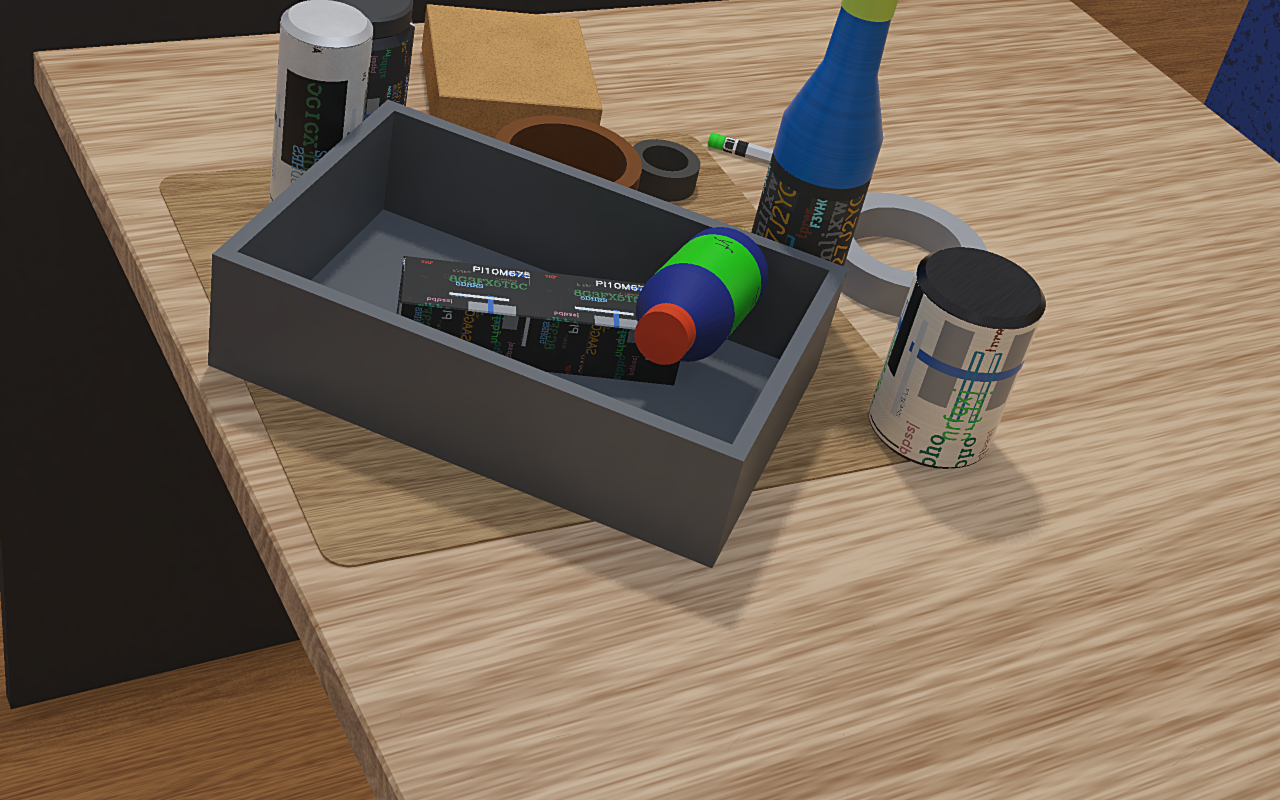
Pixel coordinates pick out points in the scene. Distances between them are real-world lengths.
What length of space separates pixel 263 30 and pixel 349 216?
0.45 metres

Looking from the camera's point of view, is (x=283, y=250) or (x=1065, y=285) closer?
(x=283, y=250)

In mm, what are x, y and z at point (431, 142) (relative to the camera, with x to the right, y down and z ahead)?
(-127, -157, 1073)

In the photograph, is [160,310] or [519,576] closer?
[519,576]

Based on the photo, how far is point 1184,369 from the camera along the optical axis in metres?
1.15

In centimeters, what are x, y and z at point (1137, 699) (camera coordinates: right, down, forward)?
(25.5, 15.4, 90.5)

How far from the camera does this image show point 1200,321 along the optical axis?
1.20 m

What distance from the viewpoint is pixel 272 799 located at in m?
1.78

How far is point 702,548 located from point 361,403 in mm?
199

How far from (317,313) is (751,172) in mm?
421

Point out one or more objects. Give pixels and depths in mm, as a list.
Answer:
- bottle [829,140]: 998 mm

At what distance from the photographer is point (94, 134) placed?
44.41 inches

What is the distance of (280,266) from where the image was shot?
992mm

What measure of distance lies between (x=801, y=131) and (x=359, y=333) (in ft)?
0.92

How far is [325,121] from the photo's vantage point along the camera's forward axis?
1.03 meters

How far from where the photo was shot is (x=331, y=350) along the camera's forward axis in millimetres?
932

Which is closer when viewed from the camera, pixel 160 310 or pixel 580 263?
pixel 160 310

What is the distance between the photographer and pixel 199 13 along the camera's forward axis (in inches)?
55.52
